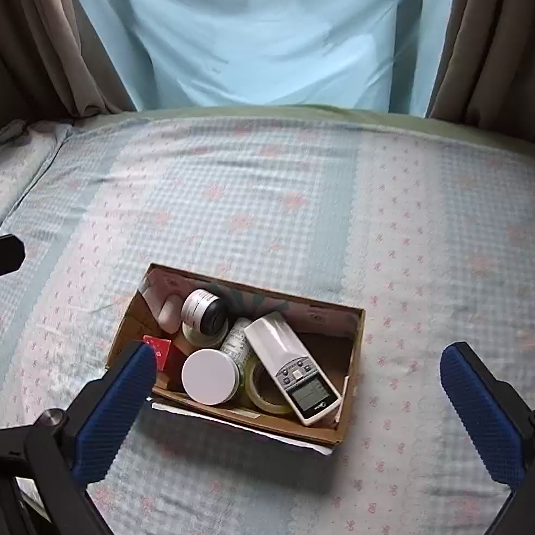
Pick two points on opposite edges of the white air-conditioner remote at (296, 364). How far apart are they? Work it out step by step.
True span ≈ 5.4 cm
Edge pixels: (273, 380), (310, 355)
Span in the image = √((310 − 273)² + (380 − 355)²) = 45 px
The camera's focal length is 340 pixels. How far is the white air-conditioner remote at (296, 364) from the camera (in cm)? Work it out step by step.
Distance = focal length × true span / span in the image = 340 × 5.4 / 45 = 40.8 cm
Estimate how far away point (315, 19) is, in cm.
80.2
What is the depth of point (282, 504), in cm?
32.8
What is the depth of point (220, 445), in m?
0.38
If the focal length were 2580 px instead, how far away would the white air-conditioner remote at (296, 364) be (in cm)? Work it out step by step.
Distance = focal length × true span / span in the image = 2580 × 5.4 / 45 = 309.6 cm
